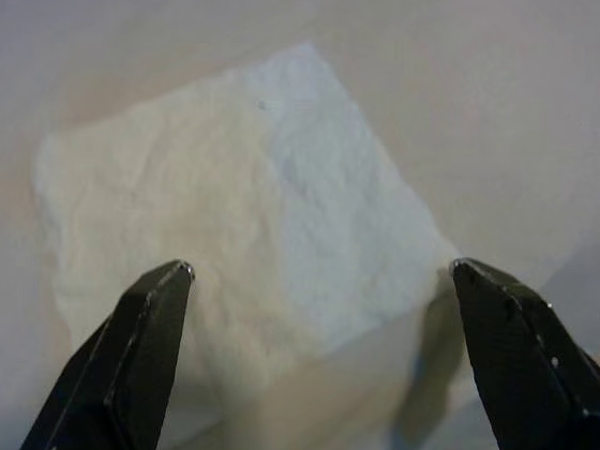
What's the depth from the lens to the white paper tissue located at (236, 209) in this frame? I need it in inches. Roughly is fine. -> Maybe 5 in.
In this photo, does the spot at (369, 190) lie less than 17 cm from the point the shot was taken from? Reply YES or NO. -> YES
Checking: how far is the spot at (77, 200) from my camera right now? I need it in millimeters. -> I'd say 118 mm.
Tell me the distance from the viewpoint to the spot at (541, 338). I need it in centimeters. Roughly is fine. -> It's 7 cm away.
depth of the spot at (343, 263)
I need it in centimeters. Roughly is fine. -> Around 11 cm.
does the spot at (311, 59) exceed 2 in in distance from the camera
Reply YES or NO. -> YES
